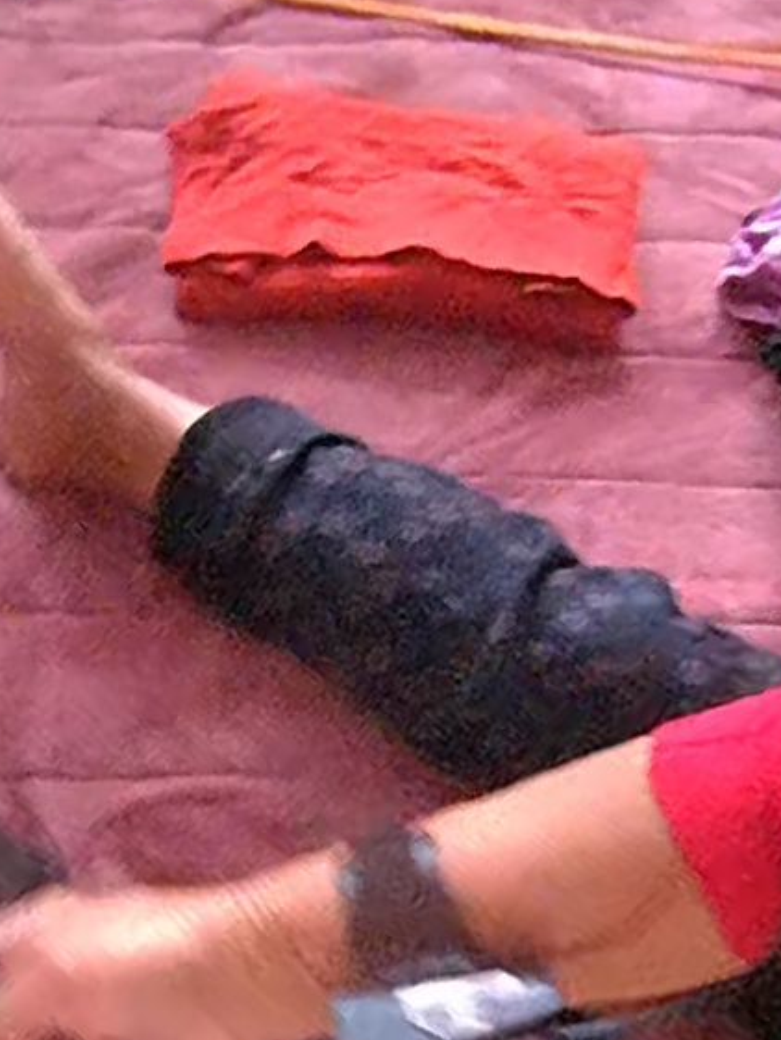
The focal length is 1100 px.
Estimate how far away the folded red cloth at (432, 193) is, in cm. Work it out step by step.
Edge pixels: (170, 193), (637, 226)
True size ≈ 32.2 cm
Apparent size = √((637 - 170)² + (226 - 193)²) = 468 px
Distance from the camera = focal length × true size / apparent size = 1100 × 32.2 / 468 = 75.7 cm
